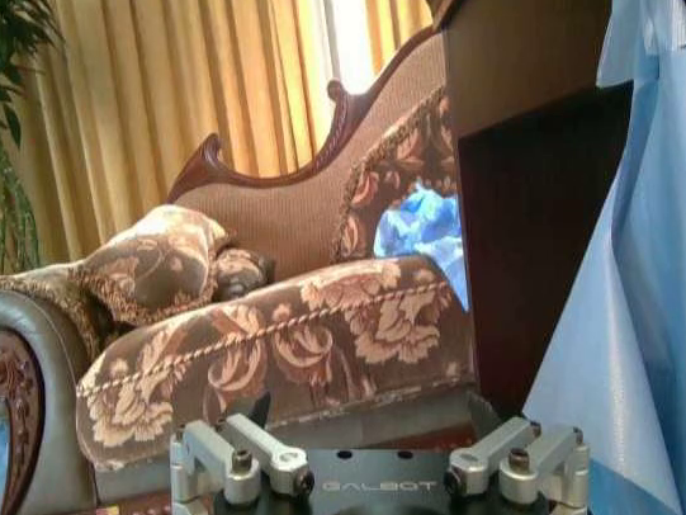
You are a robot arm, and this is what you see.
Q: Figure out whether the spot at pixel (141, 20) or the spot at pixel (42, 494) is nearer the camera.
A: The spot at pixel (42, 494)
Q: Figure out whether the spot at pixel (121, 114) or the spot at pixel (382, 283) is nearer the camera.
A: The spot at pixel (382, 283)
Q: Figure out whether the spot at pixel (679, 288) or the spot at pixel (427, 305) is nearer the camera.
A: The spot at pixel (679, 288)
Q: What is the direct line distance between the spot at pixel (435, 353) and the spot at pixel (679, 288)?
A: Roughly 749mm
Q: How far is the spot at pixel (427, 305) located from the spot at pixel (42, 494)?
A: Roughly 1001mm
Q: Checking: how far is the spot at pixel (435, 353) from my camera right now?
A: Roughly 904mm
